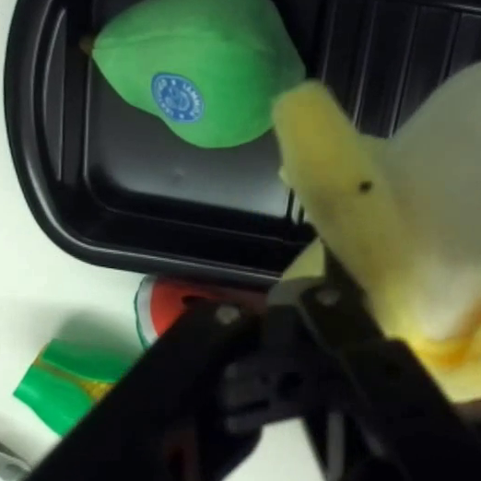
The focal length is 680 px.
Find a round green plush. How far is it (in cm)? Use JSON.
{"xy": [195, 56], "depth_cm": 24.4}
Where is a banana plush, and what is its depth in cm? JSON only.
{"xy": [449, 206], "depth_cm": 14.4}
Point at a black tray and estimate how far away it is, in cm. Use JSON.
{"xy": [150, 204], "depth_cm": 33.0}
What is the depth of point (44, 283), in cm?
35.0
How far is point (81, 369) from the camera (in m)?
0.330
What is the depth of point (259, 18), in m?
0.255
